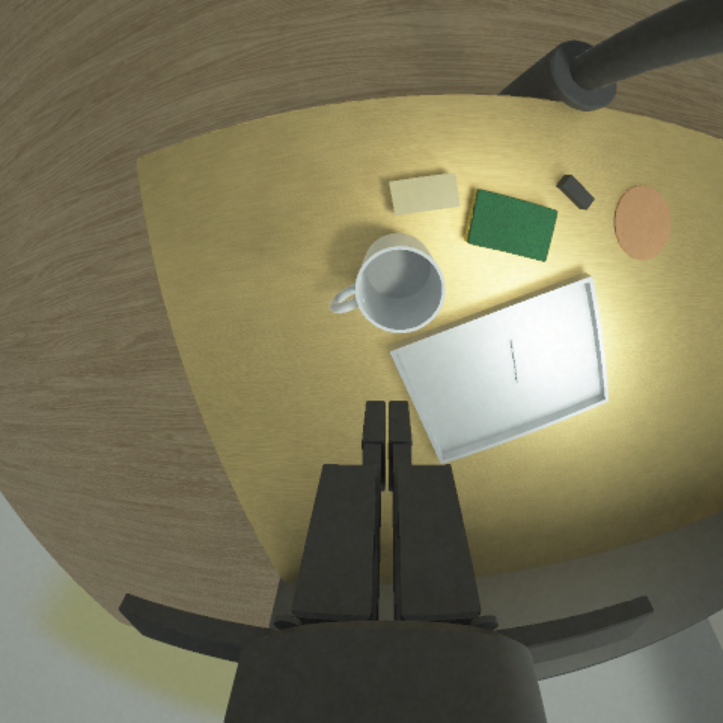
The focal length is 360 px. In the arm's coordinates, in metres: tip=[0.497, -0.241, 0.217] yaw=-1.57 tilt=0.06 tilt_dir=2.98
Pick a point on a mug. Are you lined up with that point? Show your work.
Mug: at (395, 285)
Spot straight below the gripper: (389, 273)
Offset right in the image ≈ 0.006 m
Offset up in the image ≈ -0.014 m
Image right, in the arm's axes = (cos(yaw), sin(yaw)) = (cos(-1.57), sin(-1.57)) = (0.001, -1.000)
Image up, in the arm's axes = (-sin(yaw), cos(yaw)) = (1.000, 0.001)
Move = offset right × image right + offset up × image up = 0.006 × (0.001, -1.000) + (-0.014) × (1.000, 0.001) = (-0.014, -0.006) m
Target = tip + move = (0.497, -0.241) + (-0.014, -0.006) = (0.483, -0.247) m
Distance to move = √((-0.014)² + (-0.006)²) = 0.015 m
Lined up (within 0.02 m)? 0.015 < 0.02, so yes
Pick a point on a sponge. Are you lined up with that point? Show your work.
Sponge: at (509, 225)
Spot straight below the gripper: (389, 273)
Offset right in the image ≈ 0.130 m
Offset up in the image ≈ 0.063 m
Image right, in the arm's axes = (cos(yaw), sin(yaw)) = (cos(-1.57), sin(-1.57)) = (0.001, -1.000)
Image up, in the arm's axes = (-sin(yaw), cos(yaw)) = (1.000, 0.001)
Move = offset right × image right + offset up × image up = 0.130 × (0.001, -1.000) + 0.063 × (1.000, 0.001) = (0.063, -0.130) m
Target = tip + move = (0.497, -0.241) + (0.063, -0.130) = (0.560, -0.371) m
Distance to move = √(0.063² + (-0.130)²) = 0.144 m
Lined up (within 0.02 m)? 0.144 ≥ 0.02, so no
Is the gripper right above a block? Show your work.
Block: at (425, 193)
Spot straight below the gripper: (389, 273)
Offset right in the image ≈ 0.036 m
Offset up in the image ≈ 0.092 m
Image right, in the arm's axes = (cos(yaw), sin(yaw)) = (cos(-1.57), sin(-1.57)) = (0.001, -1.000)
Image up, in the arm's axes = (-sin(yaw), cos(yaw)) = (1.000, 0.001)
Move = offset right × image right + offset up × image up = 0.036 × (0.001, -1.000) + 0.092 × (1.000, 0.001) = (0.092, -0.036) m
Target = tip + move = (0.497, -0.241) + (0.092, -0.036) = (0.589, -0.277) m
Distance to move = √(0.092² + (-0.036)²) = 0.099 m
Lined up (within 0.02 m)? 0.099 ≥ 0.02, so no
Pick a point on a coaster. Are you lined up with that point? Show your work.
Coaster: at (642, 222)
Spot straight below the gripper: (389, 273)
Offset right in the image ≈ 0.326 m
Offset up in the image ≈ 0.089 m
Image right, in the arm's axes = (cos(yaw), sin(yaw)) = (cos(-1.57), sin(-1.57)) = (0.001, -1.000)
Image up, in the arm's axes = (-sin(yaw), cos(yaw)) = (1.000, 0.001)
Move = offset right × image right + offset up × image up = 0.326 × (0.001, -1.000) + 0.089 × (1.000, 0.001) = (0.089, -0.326) m
Target = tip + move = (0.497, -0.241) + (0.089, -0.326) = (0.586, -0.567) m
Distance to move = √(0.089² + (-0.326)²) = 0.338 m
Lined up (within 0.02 m)? 0.338 ≥ 0.02, so no
